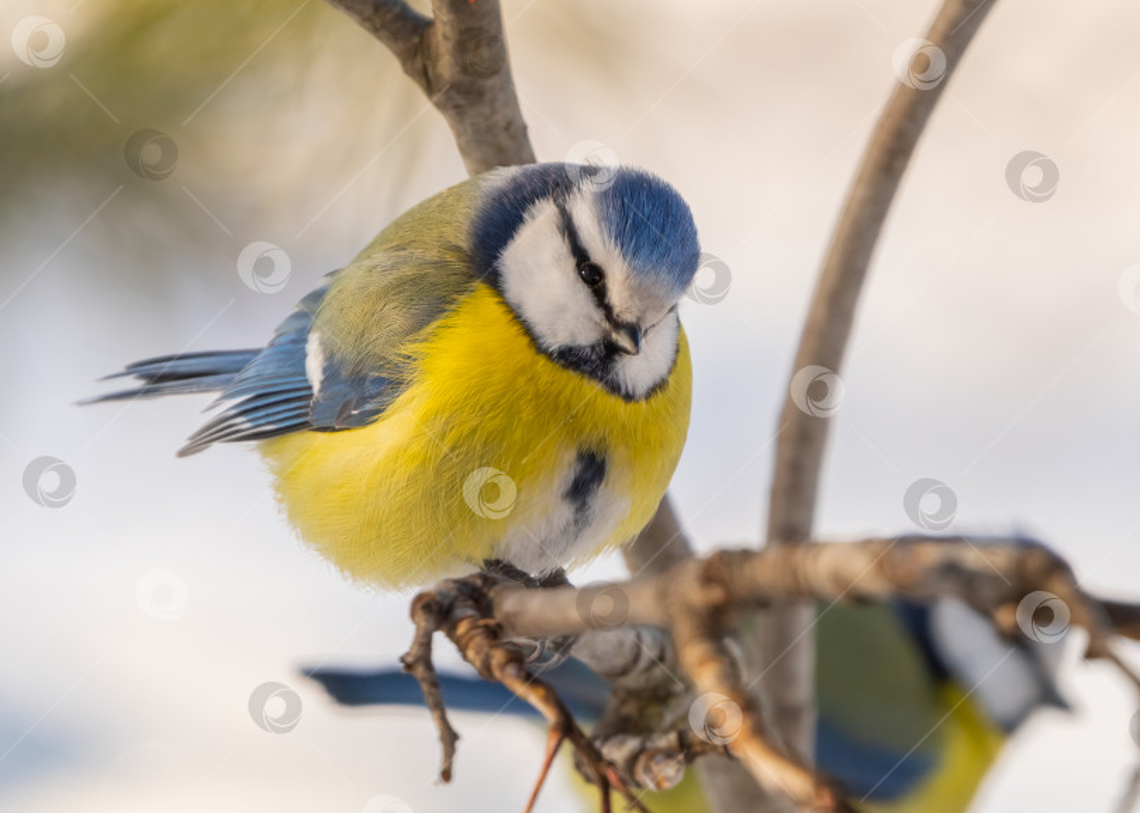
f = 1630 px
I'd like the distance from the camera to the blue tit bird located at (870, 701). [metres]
0.26 m.
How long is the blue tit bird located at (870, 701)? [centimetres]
11 cm.
